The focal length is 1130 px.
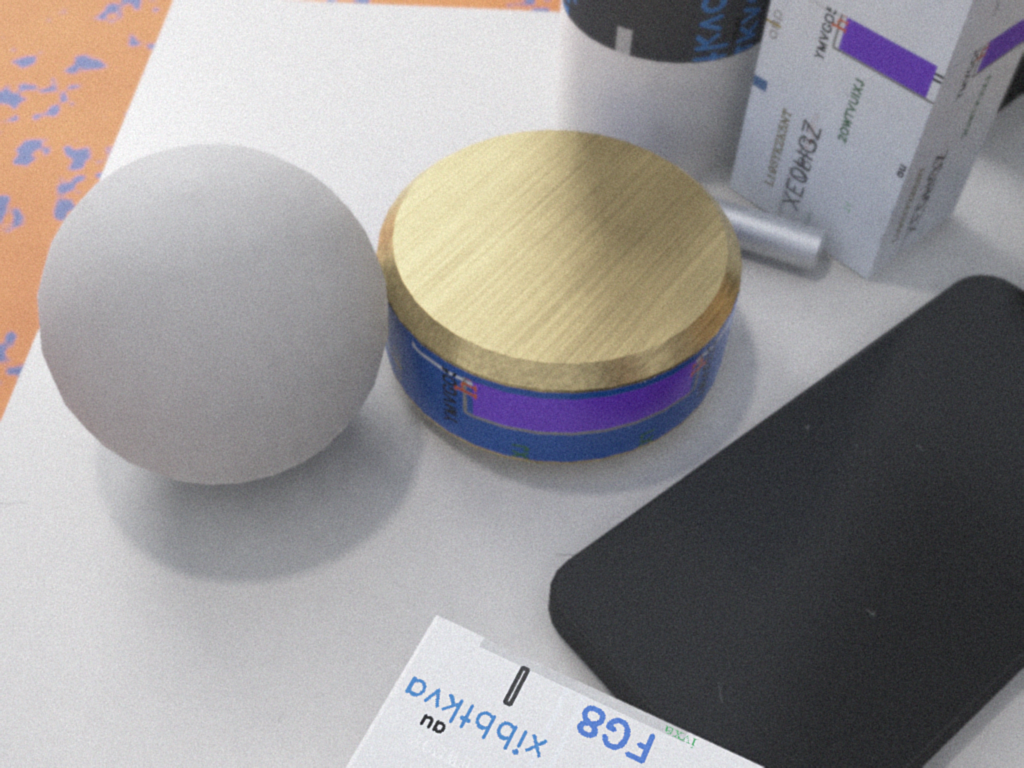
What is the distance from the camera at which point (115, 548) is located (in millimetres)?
246

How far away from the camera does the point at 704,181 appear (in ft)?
1.070

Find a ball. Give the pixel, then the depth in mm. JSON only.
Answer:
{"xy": [213, 313], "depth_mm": 206}

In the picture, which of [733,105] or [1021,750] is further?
[733,105]

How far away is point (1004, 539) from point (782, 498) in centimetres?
4.7

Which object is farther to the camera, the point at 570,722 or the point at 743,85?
the point at 743,85

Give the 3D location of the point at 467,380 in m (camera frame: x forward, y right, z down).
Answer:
(0.242, -0.010, -0.001)

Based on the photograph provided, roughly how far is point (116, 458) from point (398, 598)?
0.076 metres

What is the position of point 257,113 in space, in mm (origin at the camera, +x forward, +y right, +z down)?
(341, -77, -82)

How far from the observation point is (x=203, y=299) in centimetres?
20.6

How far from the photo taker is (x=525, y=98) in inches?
13.74

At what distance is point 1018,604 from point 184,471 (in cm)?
17.2

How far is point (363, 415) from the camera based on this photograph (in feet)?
0.887

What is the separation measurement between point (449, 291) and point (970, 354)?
0.424 ft

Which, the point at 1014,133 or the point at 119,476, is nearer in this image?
the point at 119,476

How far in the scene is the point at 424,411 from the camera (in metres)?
0.264

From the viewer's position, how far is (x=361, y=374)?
23.0 cm

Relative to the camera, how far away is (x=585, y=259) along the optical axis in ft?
0.839
